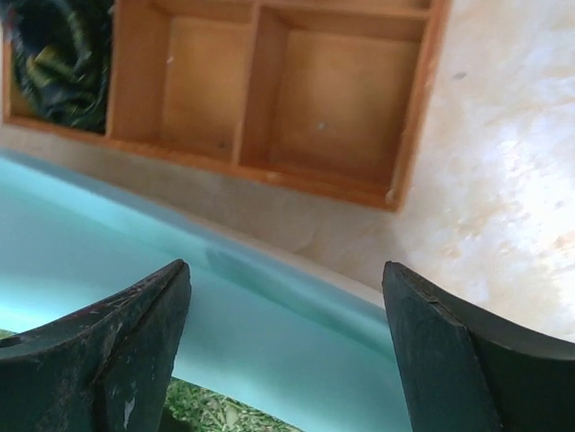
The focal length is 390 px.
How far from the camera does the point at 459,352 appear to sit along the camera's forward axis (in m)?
0.082

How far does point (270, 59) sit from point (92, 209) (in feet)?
0.403

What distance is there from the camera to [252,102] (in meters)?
0.205

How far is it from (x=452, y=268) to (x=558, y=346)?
16.0 cm

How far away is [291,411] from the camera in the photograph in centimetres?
12.8

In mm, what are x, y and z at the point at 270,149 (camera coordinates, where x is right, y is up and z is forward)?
(-10, 42, 244)

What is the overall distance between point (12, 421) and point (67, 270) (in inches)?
3.71

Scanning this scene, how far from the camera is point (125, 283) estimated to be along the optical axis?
0.468ft

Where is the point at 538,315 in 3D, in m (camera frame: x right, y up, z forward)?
(0.139, -0.055, 0.210)

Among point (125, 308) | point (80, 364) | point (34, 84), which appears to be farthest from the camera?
point (34, 84)

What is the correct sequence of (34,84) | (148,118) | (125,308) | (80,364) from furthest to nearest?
(148,118)
(34,84)
(125,308)
(80,364)

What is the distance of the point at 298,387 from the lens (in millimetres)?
131

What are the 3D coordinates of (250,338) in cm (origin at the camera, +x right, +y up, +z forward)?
(-1.3, -4.4, 13.9)

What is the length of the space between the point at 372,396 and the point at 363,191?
0.096m

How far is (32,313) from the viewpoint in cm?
13.4

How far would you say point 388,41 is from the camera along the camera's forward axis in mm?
211

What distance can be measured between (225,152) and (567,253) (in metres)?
0.206

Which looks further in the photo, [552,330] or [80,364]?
[552,330]

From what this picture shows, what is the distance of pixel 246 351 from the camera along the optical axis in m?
0.137

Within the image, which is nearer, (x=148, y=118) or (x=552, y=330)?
(x=552, y=330)

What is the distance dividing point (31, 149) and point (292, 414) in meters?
0.308

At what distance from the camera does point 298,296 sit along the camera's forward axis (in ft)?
0.461

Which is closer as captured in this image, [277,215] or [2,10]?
[2,10]
